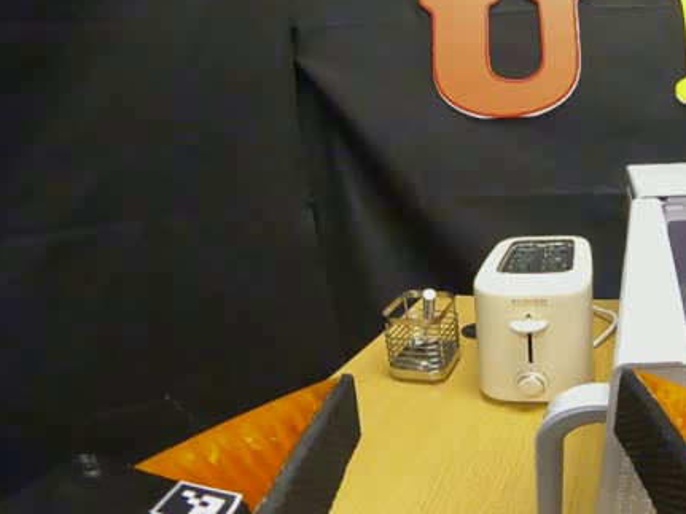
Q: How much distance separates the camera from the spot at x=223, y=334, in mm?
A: 891 mm.
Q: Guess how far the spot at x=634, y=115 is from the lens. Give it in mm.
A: 724 mm.
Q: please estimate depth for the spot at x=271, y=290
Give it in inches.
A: 37.1 in.
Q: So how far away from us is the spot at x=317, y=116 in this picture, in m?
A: 0.946 m.
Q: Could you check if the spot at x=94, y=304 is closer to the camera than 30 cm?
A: Nope.
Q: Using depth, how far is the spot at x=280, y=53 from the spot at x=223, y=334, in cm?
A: 57.7 cm.
